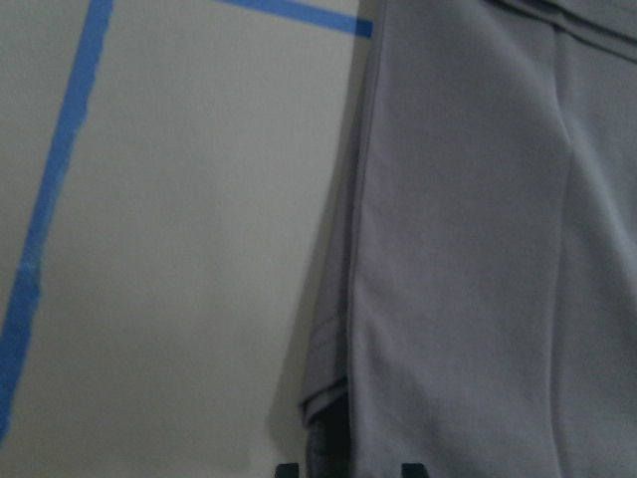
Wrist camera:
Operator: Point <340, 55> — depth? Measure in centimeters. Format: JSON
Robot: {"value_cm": 22.1}
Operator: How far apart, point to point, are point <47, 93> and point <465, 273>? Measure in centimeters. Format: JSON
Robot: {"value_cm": 19.3}
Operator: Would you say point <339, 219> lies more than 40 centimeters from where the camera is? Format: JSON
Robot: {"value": false}
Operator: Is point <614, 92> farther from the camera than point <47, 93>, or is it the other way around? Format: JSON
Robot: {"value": "point <614, 92>"}
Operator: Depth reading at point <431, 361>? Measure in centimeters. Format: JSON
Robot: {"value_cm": 19.8}
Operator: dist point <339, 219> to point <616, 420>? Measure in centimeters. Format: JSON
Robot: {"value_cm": 16.0}
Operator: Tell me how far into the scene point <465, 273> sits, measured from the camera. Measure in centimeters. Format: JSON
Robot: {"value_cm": 21.3}
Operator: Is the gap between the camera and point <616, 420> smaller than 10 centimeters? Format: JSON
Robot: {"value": false}
